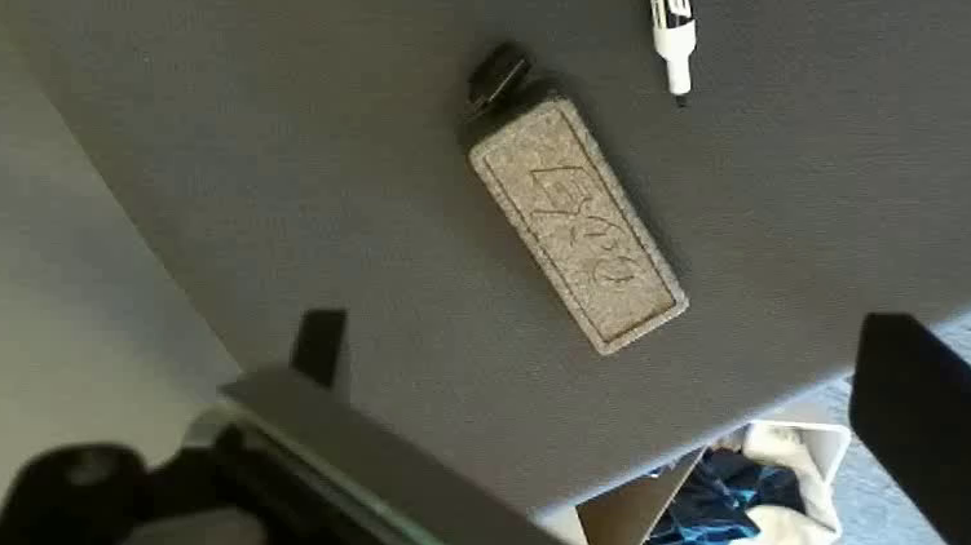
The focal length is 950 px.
Which edge of the photo, right or left, is the bin at (832, 450) farther from? Answer: left
For a narrow frame that holds only half the photo, right or left, which half should go in so the part of the bin at (832, 450) is included? Answer: right
